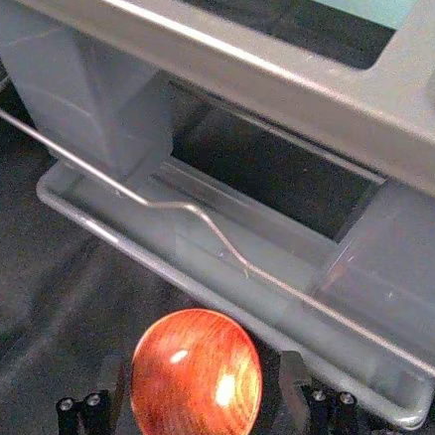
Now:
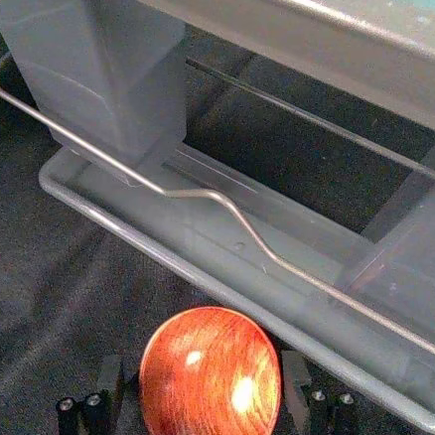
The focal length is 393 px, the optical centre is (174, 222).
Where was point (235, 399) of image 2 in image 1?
[220, 395]
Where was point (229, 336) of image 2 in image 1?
[214, 336]
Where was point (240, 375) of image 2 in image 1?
[225, 373]
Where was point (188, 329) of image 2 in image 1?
[175, 330]
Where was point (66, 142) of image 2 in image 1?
[60, 157]
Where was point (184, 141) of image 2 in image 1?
[172, 155]
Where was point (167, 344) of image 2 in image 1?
[156, 344]
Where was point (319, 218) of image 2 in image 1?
[298, 227]
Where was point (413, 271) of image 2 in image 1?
[365, 274]
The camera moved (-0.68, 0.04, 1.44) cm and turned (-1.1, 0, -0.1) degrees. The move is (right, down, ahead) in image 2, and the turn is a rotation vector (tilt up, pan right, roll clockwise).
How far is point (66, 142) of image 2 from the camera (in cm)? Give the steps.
Match in image 1: (60, 157)
Lens distortion: small
Corrected for the turn = (60, 157) rotated by (1.1, 0, 0.1) degrees = (60, 149)
Disparity in y = 149 - 142 = 7 px, too small to triangulate
Estimated depth ≈ 19.2 cm
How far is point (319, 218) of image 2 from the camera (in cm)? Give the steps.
Match in image 1: (298, 227)
Lens distortion: small
Corrected for the turn = (298, 227) rotated by (1.1, 0, 0.1) degrees = (298, 220)
Disparity in x = 298 - 319 = -21 px
Pixels from centre = 298 - 174 = 124 px
Depth = (focal length × move right - pixels from centre × move ahead) / disparity = (393 × (-0.68) - 124 × 1.44) / (-21) = (-267.24 - 178.56) / (-21) = -445.8 / (-21) = 21.2 cm
